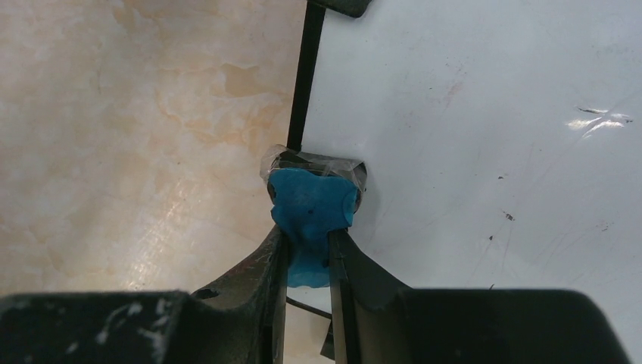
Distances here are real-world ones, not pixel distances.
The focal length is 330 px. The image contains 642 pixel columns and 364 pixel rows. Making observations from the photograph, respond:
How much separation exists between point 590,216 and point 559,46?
5.7 centimetres

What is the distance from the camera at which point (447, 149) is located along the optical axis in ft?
0.350

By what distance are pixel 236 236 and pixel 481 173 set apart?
182mm

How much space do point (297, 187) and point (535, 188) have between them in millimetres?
79

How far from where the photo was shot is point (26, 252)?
238 mm

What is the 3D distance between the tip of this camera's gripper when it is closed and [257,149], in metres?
0.121

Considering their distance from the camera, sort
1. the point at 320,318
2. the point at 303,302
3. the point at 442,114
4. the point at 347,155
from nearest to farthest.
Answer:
1. the point at 442,114
2. the point at 347,155
3. the point at 303,302
4. the point at 320,318

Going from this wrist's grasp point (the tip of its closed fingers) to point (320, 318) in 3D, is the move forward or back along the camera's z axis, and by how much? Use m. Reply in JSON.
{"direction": "forward", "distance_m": 0.087}

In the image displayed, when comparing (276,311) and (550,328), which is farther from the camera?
(276,311)

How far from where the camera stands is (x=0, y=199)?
9.58 inches

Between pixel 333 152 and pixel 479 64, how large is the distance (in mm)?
59

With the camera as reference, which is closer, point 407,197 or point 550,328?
point 550,328

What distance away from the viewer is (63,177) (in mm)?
247

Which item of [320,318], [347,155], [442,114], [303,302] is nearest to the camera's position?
[442,114]

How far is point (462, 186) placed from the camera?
11.4 centimetres

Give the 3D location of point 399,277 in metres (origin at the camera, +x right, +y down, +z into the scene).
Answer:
(0.039, 0.046, 0.163)

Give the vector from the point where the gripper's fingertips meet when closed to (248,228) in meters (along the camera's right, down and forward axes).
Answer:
(-0.050, 0.012, 0.093)

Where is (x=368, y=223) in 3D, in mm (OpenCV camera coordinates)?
(21, 17, 146)

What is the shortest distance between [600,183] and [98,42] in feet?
1.090

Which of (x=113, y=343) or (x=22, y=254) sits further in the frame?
(x=22, y=254)

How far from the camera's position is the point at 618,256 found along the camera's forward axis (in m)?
0.107

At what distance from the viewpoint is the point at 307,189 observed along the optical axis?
12.0cm

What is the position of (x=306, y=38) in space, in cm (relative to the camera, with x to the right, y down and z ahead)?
(-0.4, -4.5, 10.2)

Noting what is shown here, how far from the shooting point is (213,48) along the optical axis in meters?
0.262

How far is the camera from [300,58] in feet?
0.350

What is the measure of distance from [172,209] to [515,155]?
0.744 ft

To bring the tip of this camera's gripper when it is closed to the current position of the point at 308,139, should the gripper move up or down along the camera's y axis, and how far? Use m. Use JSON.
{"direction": "up", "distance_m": 0.038}
